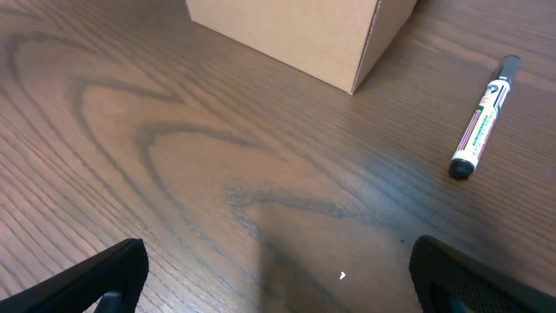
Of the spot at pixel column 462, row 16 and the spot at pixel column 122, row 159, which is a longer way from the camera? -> the spot at pixel column 462, row 16
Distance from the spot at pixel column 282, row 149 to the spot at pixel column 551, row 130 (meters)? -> 0.211 m
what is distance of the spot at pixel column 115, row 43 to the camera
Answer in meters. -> 0.285 m
